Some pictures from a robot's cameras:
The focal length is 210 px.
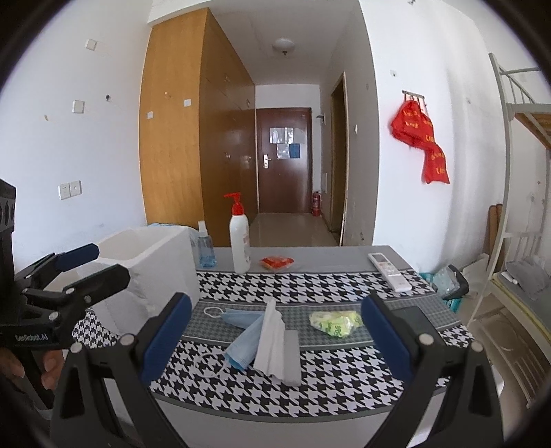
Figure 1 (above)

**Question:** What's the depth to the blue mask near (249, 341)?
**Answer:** 276 mm

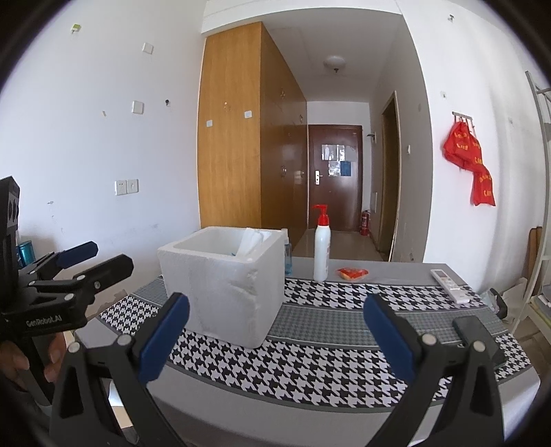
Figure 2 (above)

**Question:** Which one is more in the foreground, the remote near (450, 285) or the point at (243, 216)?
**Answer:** the remote near (450, 285)

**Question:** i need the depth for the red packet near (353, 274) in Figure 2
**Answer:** 520 mm

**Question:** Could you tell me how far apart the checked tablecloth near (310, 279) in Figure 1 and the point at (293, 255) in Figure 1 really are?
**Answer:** 136 mm

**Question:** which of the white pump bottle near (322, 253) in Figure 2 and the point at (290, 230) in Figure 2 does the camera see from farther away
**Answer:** the point at (290, 230) in Figure 2

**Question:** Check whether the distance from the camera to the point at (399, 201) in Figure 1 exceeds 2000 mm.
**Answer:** no

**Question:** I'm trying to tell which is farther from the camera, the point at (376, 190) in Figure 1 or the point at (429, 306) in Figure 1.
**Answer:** the point at (376, 190) in Figure 1

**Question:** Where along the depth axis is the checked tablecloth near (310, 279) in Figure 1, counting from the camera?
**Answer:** 485 mm

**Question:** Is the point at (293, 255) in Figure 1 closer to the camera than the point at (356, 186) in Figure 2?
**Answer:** yes

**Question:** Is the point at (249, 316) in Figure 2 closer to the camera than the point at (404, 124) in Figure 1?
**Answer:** yes

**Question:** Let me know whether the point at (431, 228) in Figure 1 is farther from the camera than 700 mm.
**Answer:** yes

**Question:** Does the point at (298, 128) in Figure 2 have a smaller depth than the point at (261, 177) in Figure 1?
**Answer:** yes

